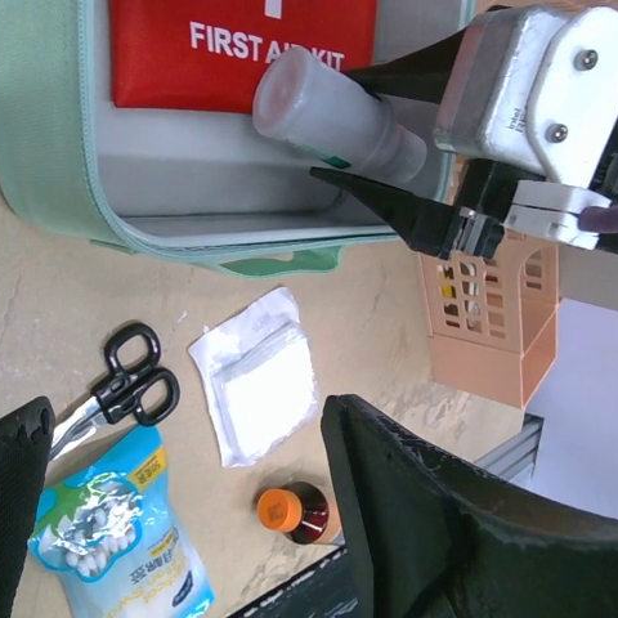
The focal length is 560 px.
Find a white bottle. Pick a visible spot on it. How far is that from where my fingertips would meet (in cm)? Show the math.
Where the fingertips would meet: pixel (199, 408), depth ≈ 14.8 cm
White bottle: pixel (317, 112), depth ≈ 27.1 cm
Forward = object depth - fingertip depth = 27.1 - 14.8 = 12.3 cm
Right of the fingertips ≈ 5.1 cm
Down from the fingertips ≈ -12.4 cm
Straight-line distance = sqrt(forward^2 + right^2 + down^2) = sqrt(12.3^2 + 5.1^2 + (-12.4)^2) = 18.2 cm
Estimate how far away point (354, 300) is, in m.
0.448
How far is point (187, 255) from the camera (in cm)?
21.4
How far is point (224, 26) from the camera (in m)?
0.276
